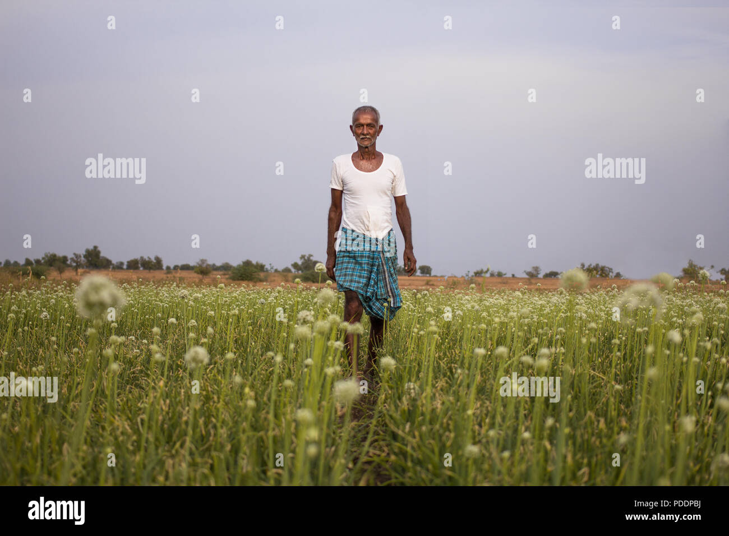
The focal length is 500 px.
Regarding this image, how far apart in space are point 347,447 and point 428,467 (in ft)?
1.72

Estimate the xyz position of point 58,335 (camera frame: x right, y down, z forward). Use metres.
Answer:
(-3.60, 0.79, 5.83)

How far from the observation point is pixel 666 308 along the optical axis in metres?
6.61

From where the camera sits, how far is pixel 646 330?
5082 millimetres

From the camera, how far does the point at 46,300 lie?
788 centimetres

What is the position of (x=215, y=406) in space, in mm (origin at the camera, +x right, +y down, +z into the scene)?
(-922, 856, 3061)

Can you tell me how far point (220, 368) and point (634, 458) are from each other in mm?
3006

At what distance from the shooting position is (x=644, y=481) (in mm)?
2418

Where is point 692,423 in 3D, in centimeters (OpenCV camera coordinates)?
(140, 66, 212)

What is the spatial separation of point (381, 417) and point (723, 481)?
1.90 meters

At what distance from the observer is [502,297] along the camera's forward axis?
9.99m

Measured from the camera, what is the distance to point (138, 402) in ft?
11.2

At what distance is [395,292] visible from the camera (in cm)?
484

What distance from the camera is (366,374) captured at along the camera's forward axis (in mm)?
4547

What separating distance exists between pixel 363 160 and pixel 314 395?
2832 mm

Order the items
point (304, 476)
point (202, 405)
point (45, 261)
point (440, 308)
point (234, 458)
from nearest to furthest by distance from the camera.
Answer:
point (304, 476) → point (234, 458) → point (202, 405) → point (440, 308) → point (45, 261)

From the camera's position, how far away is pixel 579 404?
347 centimetres

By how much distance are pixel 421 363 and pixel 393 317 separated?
99cm

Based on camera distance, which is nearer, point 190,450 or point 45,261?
point 190,450

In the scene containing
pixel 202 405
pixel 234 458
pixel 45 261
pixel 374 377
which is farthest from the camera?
pixel 45 261

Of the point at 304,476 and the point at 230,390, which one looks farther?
the point at 230,390

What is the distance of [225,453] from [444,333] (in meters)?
3.48

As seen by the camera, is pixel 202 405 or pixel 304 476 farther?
pixel 202 405
